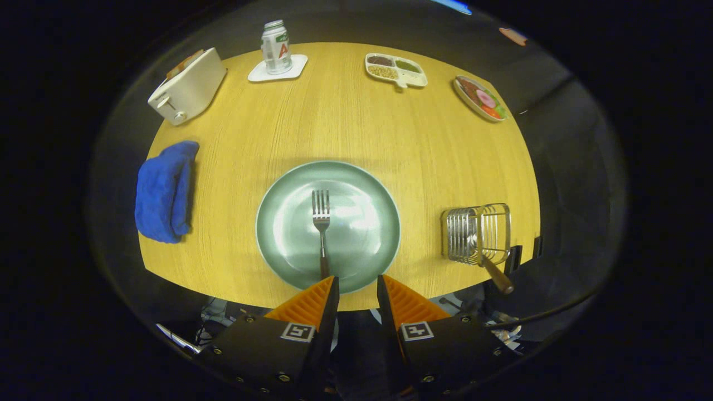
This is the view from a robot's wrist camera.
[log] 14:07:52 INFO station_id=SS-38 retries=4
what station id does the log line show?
the station id is SS-38.

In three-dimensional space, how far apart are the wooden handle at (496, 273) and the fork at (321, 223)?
~9.0 inches

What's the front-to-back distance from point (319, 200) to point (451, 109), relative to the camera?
~3.7 inches

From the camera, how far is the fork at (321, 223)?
~9.3 inches

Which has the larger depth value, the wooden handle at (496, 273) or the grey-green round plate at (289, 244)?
the grey-green round plate

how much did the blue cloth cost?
can't tell from the photo

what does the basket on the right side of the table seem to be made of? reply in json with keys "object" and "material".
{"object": "basket", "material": "metal wire"}

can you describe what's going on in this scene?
a two-fingered gripper with orange pads is facing a light wooden table seen through a wide fisheye lens. a fork rests on a round plate in the middle, with a blue cloth, a white toaster, a can, a divided dish, an oval dish of food and a wire basket around it. the area around the table is dark.

